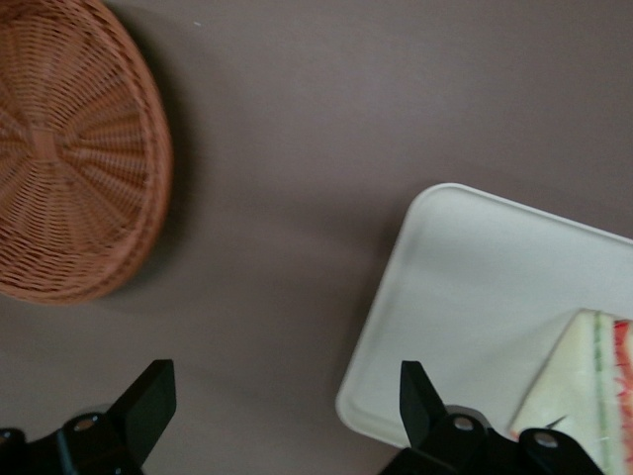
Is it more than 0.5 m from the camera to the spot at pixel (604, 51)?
No.
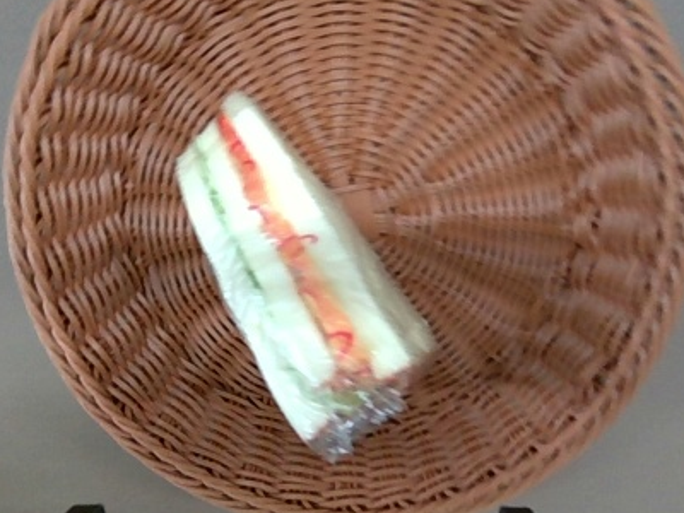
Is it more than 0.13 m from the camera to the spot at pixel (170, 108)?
Yes.
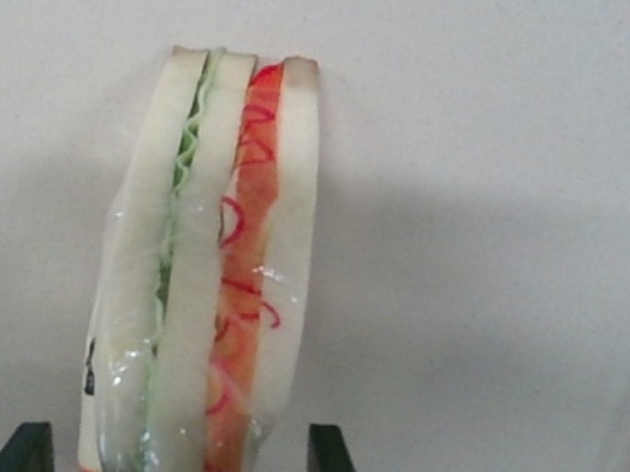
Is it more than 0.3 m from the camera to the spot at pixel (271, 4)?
No.
